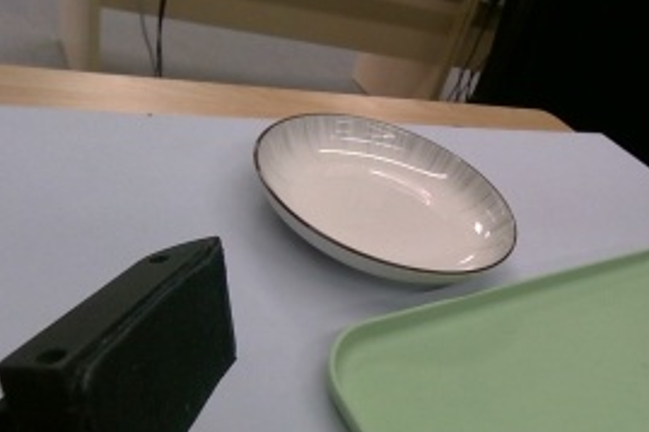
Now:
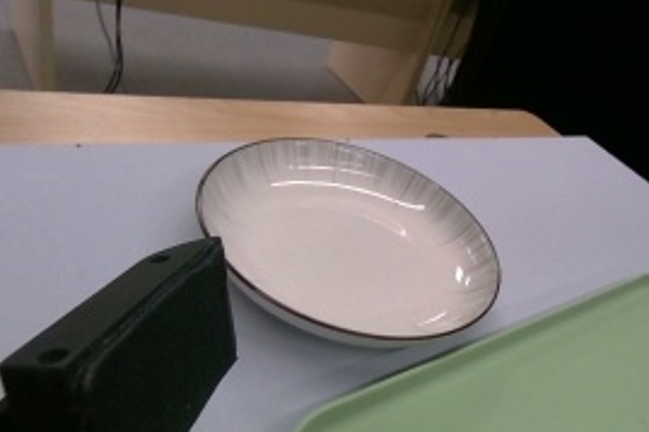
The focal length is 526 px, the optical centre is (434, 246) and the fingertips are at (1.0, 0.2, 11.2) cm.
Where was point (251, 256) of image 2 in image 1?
[298, 207]
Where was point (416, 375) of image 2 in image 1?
[444, 307]
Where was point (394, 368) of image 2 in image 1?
[424, 302]
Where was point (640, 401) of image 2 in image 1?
[644, 350]
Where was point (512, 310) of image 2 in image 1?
[528, 268]
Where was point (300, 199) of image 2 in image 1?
[339, 164]
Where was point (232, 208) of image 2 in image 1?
[281, 167]
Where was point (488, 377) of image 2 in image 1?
[506, 315]
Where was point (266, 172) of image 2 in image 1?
[309, 141]
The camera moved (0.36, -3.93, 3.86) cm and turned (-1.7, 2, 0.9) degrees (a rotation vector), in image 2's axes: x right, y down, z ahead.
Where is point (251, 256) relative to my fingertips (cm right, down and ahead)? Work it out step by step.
Same point in image 1: (298, 207)
Lens distortion: small
Corrected for the turn = (298, 207) rotated by (1.7, -2, -0.9) degrees = (277, 193)
Parallax in y = 193 - 256 = -63 px
Pixels from centre = 193 - 246 = -53 px
Depth = (focal length · move down - pixels from centre · move ahead) / parallax = (526 · (-3.93) - (-53) · 3.86) / (-63) = (-2067.18 - (-204.58)) / (-63) = -1862.6 / (-63) = 29.6 cm
Right of the camera = (x - centre x) · depth / focal length = (251 - 434) · 29.6 / 526 = -10.3 cm
Down from the camera = (y - centre y) · depth / focal length = (256 - 246) · 29.6 / 526 = 0.6 cm
Offset = (right, down, depth) - fingertips = (-10.3, 0.6, 29.6) - (1.0, 0.2, 11.2) = (-11.3, 0.4, 18.4) cm
Between the fingers? no
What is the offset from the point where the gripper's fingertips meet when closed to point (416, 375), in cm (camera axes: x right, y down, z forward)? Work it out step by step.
Same point in image 1: (444, 307)
Lens distortion: small
Corrected for the turn = (444, 307) rotated by (1.7, -2, -0.9) degrees = (426, 291)
Parallax in y = 291 - 375 = -84 px
Pixels from centre = 291 - 246 = 45 px
Depth = (focal length · move down - pixels from centre · move ahead) / parallax = (526 · (-3.93) - 45 · 3.86) / (-84) = (-2067.18 - 173.7) / (-84) = -2240.88 / (-84) = 26.7 cm
Right of the camera = (x - centre x) · depth / focal length = (416 - 434) · 26.7 / 526 = -0.9 cm
Down from the camera = (y - centre y) · depth / focal length = (375 - 246) · 26.7 / 526 = 6.5 cm
Offset = (right, down, depth) - fingertips = (-0.9, 6.5, 26.7) - (1.0, 0.2, 11.2) = (-1.9, 6.3, 15.5) cm
Between the fingers? no
